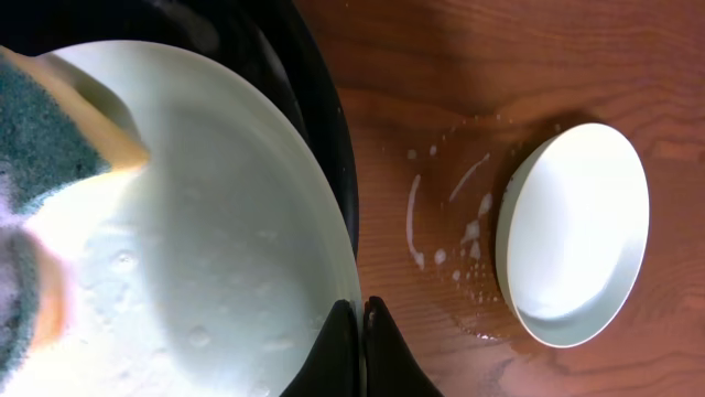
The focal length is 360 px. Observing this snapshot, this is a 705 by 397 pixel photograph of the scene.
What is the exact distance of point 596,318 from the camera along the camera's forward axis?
0.316 m

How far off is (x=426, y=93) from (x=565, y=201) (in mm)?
161

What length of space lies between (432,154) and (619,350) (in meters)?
0.327

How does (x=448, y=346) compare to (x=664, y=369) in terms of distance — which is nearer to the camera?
(x=448, y=346)

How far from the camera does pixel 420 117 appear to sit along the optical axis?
0.233 m

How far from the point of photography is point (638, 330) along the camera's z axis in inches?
15.23

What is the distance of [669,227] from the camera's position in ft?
1.287

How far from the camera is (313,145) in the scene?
0.645 ft

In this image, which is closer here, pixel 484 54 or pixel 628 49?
pixel 484 54

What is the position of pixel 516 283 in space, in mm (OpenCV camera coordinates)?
(133, 69, 285)

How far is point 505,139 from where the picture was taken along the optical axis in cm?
26.9

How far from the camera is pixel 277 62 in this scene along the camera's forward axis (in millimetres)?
186

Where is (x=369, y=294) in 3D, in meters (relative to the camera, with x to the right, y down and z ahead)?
(0.013, 0.063, 0.230)

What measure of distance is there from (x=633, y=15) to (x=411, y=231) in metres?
0.302

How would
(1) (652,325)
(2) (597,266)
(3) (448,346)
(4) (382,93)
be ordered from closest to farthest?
(4) (382,93), (3) (448,346), (2) (597,266), (1) (652,325)

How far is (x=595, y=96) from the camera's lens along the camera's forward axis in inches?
12.26

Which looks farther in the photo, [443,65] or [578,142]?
[578,142]

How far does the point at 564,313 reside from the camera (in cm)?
31.2

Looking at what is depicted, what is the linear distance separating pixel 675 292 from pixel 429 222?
1.250ft

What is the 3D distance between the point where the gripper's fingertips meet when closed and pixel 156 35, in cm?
15.4

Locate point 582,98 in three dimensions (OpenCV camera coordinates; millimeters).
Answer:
(200, -84, 303)

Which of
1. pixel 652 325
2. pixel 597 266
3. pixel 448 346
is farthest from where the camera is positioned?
pixel 652 325

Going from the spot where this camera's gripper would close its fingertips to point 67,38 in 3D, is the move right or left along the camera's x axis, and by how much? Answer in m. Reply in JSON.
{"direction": "left", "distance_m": 0.117}

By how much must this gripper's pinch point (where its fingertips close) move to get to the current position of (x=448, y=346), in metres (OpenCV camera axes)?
(0.075, 0.077, 0.171)

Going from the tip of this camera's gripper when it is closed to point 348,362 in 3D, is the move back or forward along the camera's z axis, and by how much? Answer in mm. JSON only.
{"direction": "back", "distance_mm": 28}

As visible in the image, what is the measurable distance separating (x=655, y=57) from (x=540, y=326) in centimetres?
28.8

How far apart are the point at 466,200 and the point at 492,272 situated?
0.217ft
